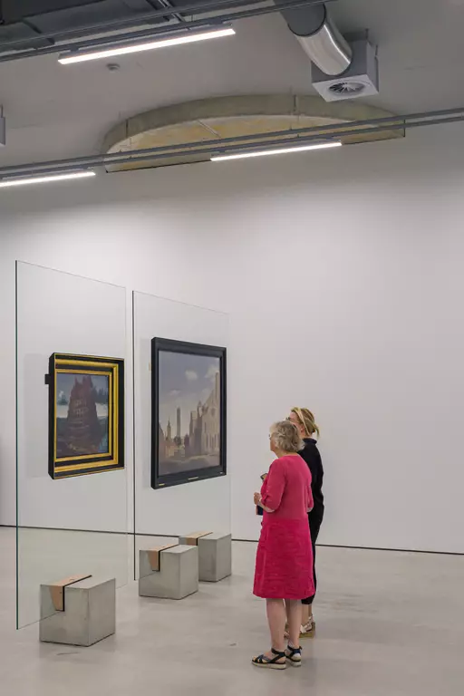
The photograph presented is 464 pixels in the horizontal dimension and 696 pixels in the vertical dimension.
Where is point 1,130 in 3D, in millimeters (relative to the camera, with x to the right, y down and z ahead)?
(-2445, -2311, 8562)

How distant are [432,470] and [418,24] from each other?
463 centimetres

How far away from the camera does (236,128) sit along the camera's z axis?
30.0ft

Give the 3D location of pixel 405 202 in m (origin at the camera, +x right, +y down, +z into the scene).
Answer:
(1.98, -1.66, 9.20)

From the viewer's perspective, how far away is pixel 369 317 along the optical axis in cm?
928

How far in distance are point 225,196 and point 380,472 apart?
12.6 feet

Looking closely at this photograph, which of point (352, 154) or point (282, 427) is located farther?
point (352, 154)

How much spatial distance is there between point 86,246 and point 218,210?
1911mm

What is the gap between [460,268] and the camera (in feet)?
29.3

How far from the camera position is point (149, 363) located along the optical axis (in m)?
6.70

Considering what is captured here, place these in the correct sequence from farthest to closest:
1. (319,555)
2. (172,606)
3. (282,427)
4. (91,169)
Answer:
(91,169)
(319,555)
(172,606)
(282,427)

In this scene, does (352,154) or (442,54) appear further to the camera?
(352,154)

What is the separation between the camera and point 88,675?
15.9 feet

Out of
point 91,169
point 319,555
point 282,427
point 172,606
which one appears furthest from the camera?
point 91,169

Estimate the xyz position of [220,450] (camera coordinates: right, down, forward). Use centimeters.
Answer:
(-11, 103, 806)

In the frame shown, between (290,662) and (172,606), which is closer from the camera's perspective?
(290,662)

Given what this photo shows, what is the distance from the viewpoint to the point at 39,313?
540 cm

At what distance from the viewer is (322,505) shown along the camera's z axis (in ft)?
18.8

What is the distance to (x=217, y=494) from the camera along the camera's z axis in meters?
7.96

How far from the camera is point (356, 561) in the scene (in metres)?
8.38

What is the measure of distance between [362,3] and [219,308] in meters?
4.25

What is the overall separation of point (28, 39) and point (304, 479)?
13.0 ft

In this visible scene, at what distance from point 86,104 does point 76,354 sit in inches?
154
